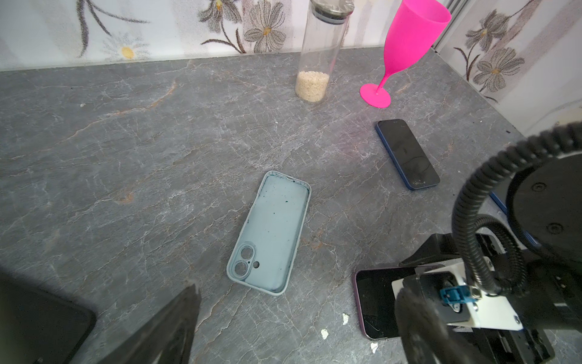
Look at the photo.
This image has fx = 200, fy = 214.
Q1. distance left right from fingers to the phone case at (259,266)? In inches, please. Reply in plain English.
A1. The horizontal offset in the image from the tool tip to the phone case at (259,266) is 1.8 in left.

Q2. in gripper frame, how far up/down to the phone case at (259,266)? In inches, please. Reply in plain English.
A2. For the arm to point straight at the phone case at (259,266), its up/down shift in the gripper frame is 4.5 in down.

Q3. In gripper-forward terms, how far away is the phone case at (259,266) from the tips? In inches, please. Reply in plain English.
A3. Projected onto the approach axis, the distance from the fingertips to the phone case at (259,266) comes to 4.7 in.

